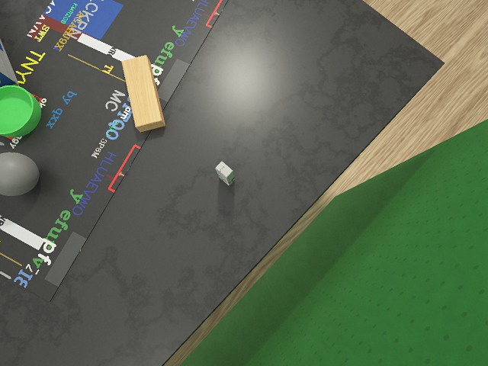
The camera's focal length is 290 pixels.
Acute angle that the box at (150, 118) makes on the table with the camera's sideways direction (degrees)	75
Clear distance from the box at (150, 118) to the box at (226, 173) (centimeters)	10.9
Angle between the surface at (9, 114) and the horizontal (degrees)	0
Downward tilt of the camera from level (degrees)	79
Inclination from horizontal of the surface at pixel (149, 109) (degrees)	0
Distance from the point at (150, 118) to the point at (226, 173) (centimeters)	14.2
